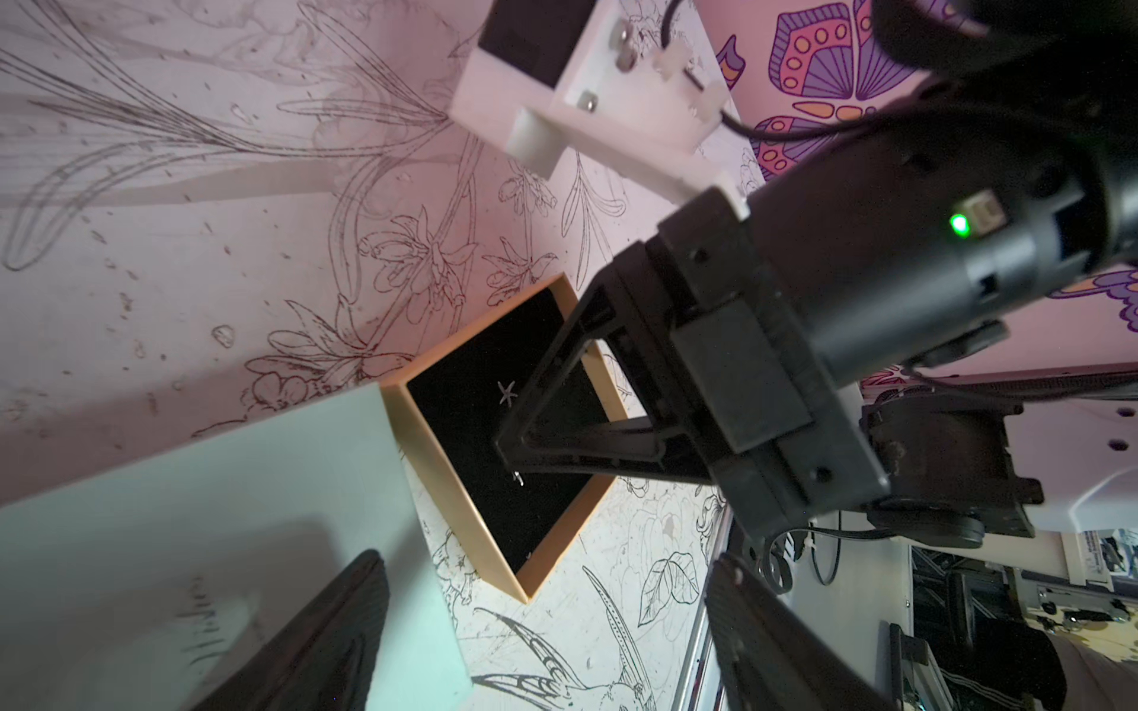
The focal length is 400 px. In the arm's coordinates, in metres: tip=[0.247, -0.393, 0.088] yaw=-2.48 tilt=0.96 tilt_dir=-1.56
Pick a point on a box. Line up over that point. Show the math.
Box: at (515, 519)
Where the gripper would land: (416, 530)
Offset right in the picture ≈ 0.035 m
Offset up in the picture ≈ 0.002 m
Picture right, in the arm's axes = (cos(yaw), sin(yaw)) = (cos(-2.48), sin(-2.48)) = (-0.789, -0.614)
Picture up, in the arm's axes = (-sin(yaw), cos(yaw)) = (0.614, -0.789)
Move = offset right * picture right + offset up * picture up = 0.035 * (-0.789, -0.614) + 0.002 * (0.614, -0.789) = (-0.026, -0.023) m
Target = tip + move = (0.247, -0.393) + (-0.026, -0.023) = (0.221, -0.416) m
Length of the move = sqrt((-0.026)^2 + (-0.023)^2) = 0.035 m
Lined up already (within 0.02 m)? 0.035 >= 0.02, so no
